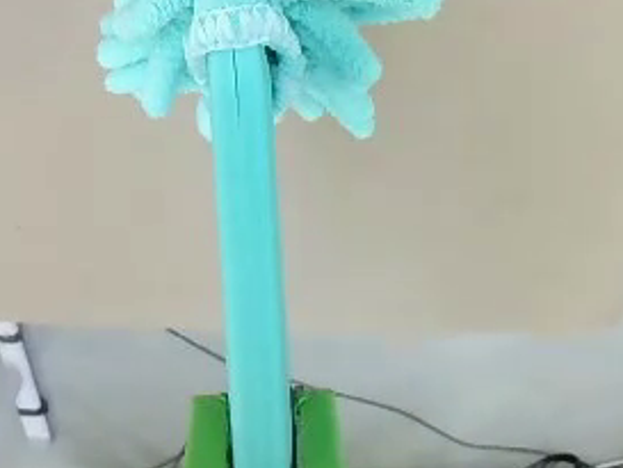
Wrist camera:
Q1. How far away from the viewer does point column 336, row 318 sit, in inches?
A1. About 20.0 in.

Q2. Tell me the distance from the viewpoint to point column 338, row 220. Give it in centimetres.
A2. Its depth is about 46.8 cm.

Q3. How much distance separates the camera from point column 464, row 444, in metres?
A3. I'd estimate 1.828 m.

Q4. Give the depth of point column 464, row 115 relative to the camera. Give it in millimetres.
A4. Somewhere near 430 mm.

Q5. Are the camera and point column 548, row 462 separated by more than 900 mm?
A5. Yes.

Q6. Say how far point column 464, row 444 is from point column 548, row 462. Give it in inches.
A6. Approximately 8.6 in.

